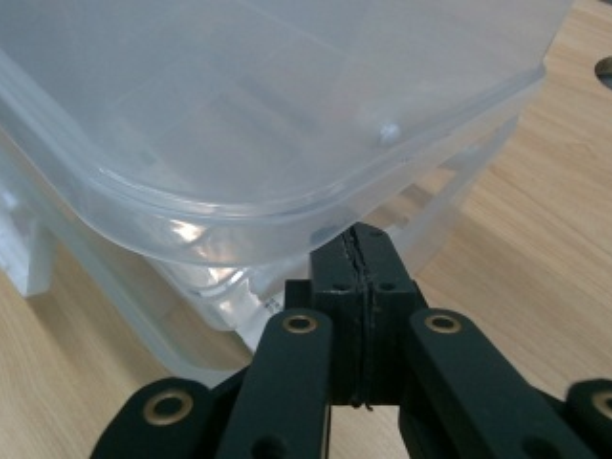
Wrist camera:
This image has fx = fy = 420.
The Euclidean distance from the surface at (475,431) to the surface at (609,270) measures 253 mm.
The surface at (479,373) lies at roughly 60 mm from the camera.
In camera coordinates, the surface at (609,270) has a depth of 246 mm.
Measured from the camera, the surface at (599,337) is 225 mm away.
